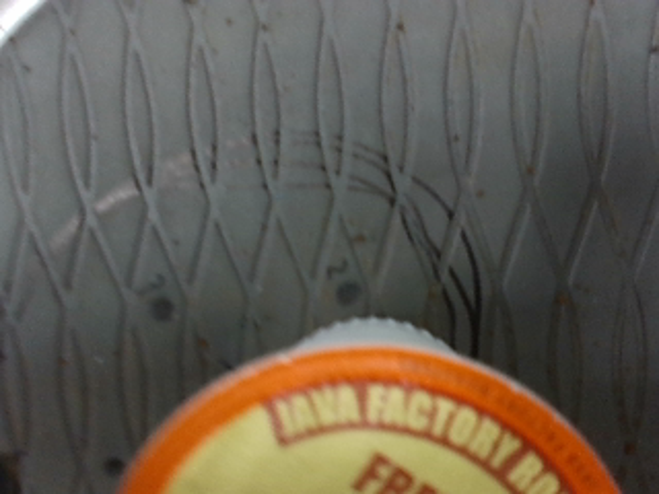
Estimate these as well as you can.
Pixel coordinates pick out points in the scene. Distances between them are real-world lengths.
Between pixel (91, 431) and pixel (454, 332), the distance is 61 mm.
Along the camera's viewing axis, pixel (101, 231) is 101 mm out.
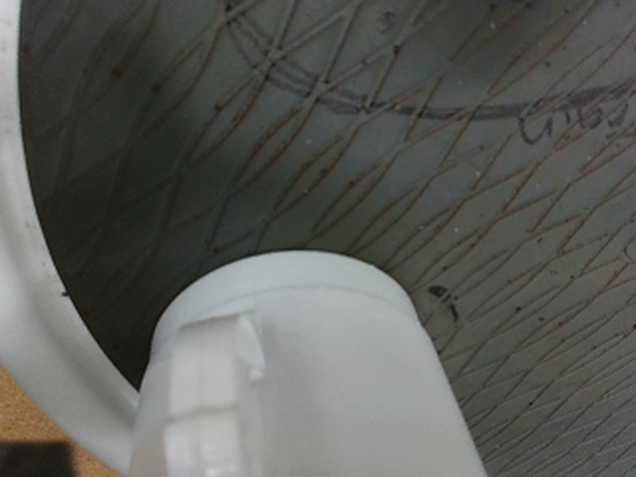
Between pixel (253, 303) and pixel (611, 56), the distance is 79 mm.
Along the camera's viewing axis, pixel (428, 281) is 140 mm out.
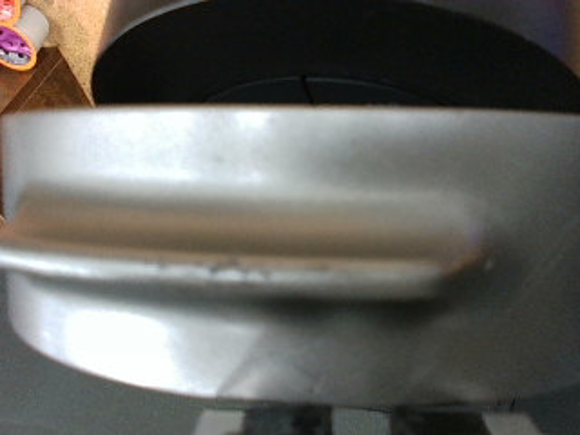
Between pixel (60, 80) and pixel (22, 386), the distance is 292 mm.
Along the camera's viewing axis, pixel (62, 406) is 440 mm out.
